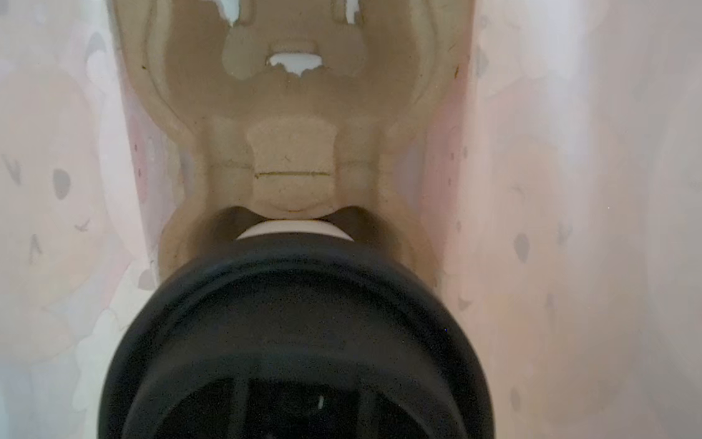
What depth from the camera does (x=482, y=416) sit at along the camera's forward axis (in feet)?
0.309

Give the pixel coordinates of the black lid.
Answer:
(297,321)

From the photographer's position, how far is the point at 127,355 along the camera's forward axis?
81 millimetres

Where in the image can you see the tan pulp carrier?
(291, 159)

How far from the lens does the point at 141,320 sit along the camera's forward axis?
3.18 inches

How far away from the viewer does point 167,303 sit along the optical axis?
0.264ft

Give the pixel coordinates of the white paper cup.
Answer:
[295, 226]

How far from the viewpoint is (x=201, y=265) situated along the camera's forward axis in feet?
0.266
